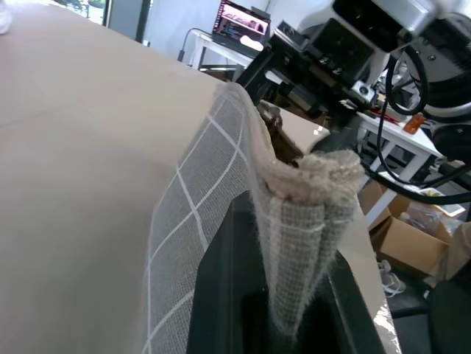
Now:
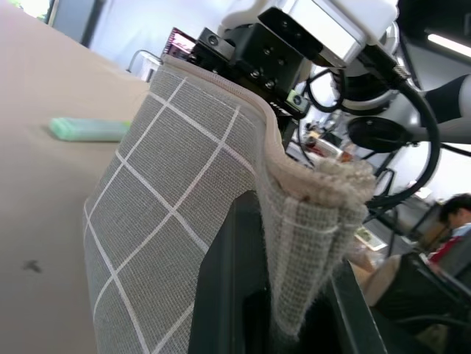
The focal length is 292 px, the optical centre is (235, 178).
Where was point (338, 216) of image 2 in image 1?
on the gripper
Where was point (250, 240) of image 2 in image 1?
on the gripper
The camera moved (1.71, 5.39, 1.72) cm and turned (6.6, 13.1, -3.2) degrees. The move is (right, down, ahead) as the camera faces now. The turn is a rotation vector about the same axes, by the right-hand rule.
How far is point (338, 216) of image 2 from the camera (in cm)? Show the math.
Match in image 1: it moves with the camera, so can't triangulate
Estimated depth ≈ 5.7 cm
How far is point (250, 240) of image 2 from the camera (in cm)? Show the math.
Match in image 1: it moves with the camera, so can't triangulate
Estimated depth ≈ 6.5 cm
